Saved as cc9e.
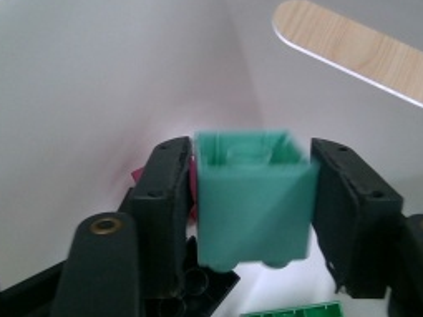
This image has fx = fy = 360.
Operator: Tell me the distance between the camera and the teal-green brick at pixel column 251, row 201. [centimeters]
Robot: 9.6 cm
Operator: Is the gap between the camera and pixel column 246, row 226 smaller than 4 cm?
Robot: No
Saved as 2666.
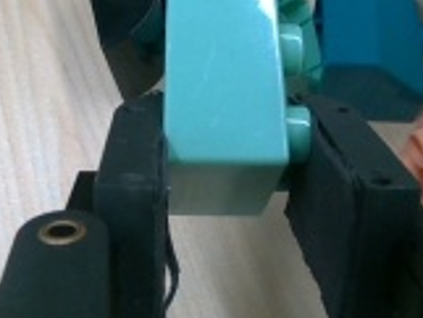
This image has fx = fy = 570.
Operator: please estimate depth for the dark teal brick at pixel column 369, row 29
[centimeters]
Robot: 14.4 cm
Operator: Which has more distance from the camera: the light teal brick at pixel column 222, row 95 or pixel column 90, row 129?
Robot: Pixel column 90, row 129
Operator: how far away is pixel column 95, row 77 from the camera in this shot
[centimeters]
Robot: 17.8 cm
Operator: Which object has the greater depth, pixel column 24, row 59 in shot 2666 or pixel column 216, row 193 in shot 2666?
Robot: Pixel column 24, row 59 in shot 2666
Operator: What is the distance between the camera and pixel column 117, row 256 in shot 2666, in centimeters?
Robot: 7.4 cm
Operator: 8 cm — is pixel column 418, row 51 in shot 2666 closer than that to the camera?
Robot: No
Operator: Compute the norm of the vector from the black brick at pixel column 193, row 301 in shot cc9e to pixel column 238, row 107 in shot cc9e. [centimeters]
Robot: 10.3 cm
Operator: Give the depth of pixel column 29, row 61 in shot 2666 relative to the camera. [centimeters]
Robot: 18.1 cm
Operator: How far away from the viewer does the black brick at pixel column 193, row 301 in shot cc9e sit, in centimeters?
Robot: 17.1 cm
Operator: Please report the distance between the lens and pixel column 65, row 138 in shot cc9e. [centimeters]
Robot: 13.2 cm
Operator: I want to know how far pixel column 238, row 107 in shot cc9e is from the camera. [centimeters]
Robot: 20.1 cm
